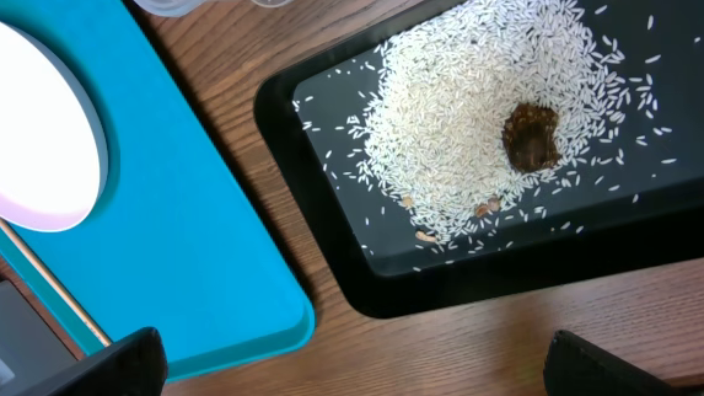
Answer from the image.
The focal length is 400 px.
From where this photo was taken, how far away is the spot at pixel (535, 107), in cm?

24.5 cm

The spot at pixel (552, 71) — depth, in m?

0.236 m

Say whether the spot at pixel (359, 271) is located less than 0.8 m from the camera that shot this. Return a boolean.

true

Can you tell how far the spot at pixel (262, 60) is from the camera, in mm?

280 mm

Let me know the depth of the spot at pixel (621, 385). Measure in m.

0.068 m

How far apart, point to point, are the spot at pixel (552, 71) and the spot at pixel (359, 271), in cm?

19.3 cm

